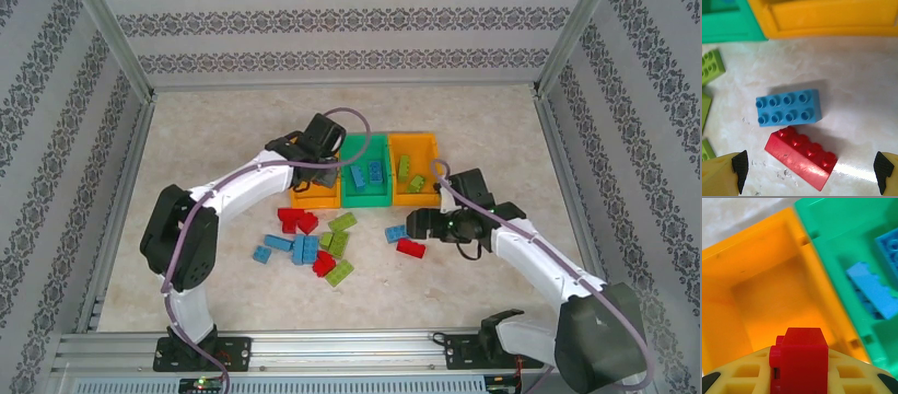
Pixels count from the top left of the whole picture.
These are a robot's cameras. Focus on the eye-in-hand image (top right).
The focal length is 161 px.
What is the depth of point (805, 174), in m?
0.140
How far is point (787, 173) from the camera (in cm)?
18.1
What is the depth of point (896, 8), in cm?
9.6
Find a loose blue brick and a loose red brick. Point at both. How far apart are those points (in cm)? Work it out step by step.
Loose blue brick: at (789, 108), depth ≈ 15.5 cm
Loose red brick: at (801, 157), depth ≈ 14.1 cm
Difference across the image ≈ 4.4 cm
Depth difference = 15.5 - 14.1 = 1.4 cm
Total distance = √(difference across the image² + depth difference²) = √(4.4² + 1.4²) = 4.6 cm
